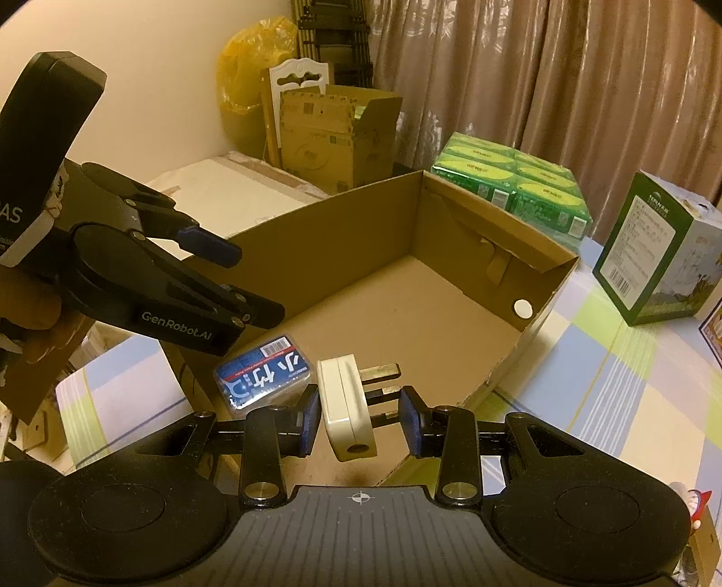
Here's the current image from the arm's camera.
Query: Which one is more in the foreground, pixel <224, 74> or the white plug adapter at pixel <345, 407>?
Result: white plug adapter at pixel <345, 407>
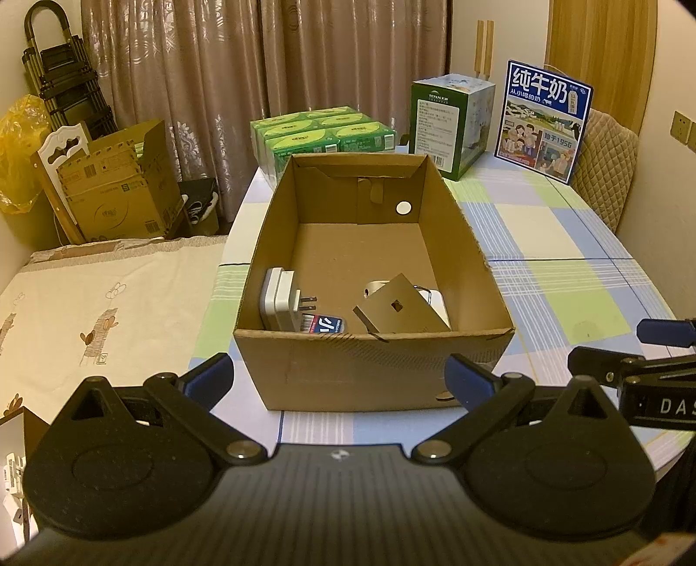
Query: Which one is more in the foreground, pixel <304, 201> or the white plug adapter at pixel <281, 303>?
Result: white plug adapter at pixel <281, 303>
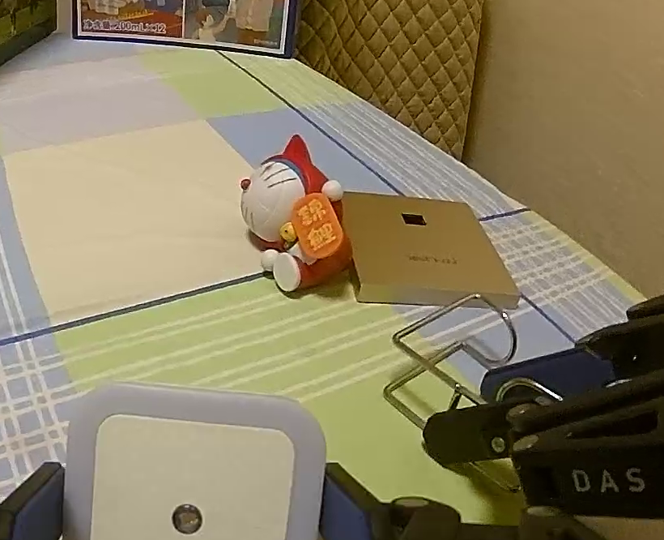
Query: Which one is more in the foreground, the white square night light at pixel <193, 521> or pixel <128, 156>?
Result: white square night light at pixel <193, 521>
